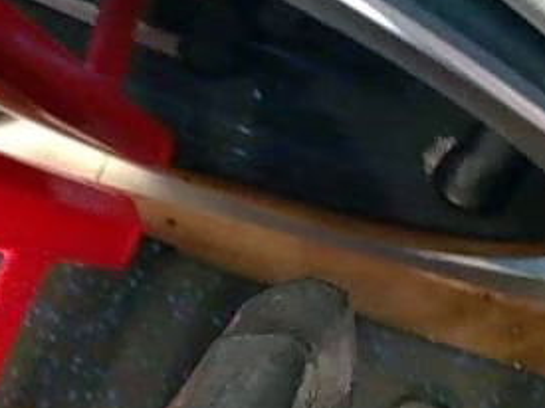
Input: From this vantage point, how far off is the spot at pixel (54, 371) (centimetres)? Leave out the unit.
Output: 71.1
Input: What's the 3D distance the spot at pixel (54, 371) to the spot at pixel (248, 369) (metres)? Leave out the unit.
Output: 0.676
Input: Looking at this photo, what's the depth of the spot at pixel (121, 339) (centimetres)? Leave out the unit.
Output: 70.3
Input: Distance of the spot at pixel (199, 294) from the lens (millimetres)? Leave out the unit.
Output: 697
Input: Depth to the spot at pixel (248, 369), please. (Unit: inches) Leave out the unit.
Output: 2.8
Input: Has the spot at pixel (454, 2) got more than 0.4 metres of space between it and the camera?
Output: No
